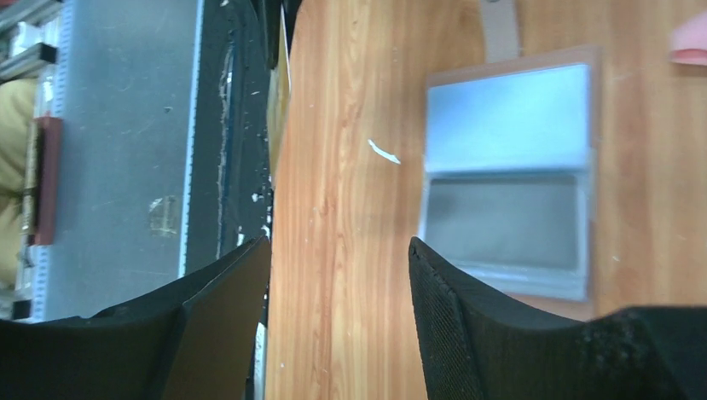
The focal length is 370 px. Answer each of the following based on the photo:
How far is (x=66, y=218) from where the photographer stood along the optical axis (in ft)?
1.788

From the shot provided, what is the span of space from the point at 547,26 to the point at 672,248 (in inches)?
5.83

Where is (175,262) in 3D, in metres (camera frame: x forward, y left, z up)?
(0.402, 0.197, -0.069)

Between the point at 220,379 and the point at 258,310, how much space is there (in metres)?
0.038

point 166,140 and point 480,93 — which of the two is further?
point 166,140

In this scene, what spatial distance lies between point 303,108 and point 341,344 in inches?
8.01

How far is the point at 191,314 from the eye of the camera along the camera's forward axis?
0.252ft

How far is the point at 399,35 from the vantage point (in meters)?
0.286

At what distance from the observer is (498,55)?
245 millimetres

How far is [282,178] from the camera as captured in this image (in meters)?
0.336

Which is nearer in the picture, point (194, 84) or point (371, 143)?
point (371, 143)

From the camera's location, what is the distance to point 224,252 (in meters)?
0.365

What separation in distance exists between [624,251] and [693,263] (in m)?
0.028

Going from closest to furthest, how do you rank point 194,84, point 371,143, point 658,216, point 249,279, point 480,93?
point 249,279
point 658,216
point 480,93
point 371,143
point 194,84

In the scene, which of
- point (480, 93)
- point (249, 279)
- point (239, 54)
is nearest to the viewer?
point (249, 279)

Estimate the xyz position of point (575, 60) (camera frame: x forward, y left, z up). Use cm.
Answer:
(21.1, -12.8, 8.1)

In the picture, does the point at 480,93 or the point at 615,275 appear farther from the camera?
the point at 480,93

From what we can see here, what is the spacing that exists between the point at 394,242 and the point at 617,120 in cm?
15.8

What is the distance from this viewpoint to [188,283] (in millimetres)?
95

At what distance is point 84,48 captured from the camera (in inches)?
22.16

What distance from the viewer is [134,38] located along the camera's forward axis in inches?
19.17

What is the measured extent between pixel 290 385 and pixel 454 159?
23.1 centimetres

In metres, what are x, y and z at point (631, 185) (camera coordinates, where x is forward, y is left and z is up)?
(0.204, -0.155, 0.008)
